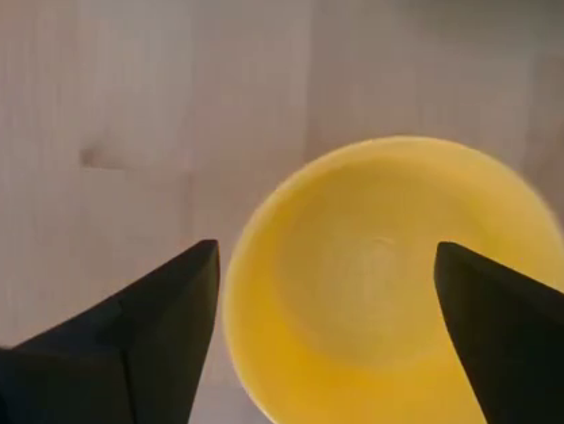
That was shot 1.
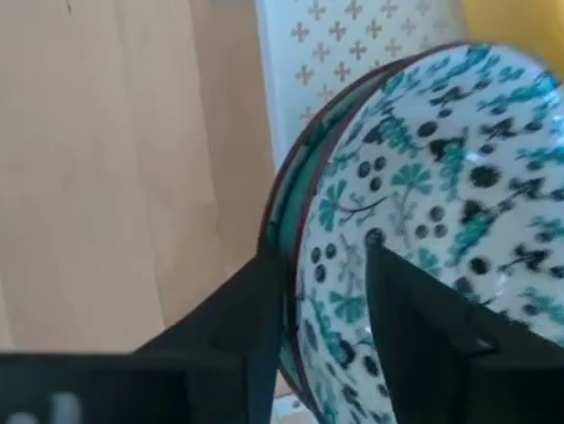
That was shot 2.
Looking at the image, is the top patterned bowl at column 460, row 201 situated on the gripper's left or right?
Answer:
Right, judging by the image.
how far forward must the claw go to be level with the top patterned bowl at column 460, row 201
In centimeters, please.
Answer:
The top patterned bowl at column 460, row 201: 5.8 cm.
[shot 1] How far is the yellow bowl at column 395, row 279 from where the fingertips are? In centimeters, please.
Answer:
The fingertips are 8.7 cm from the yellow bowl at column 395, row 279.
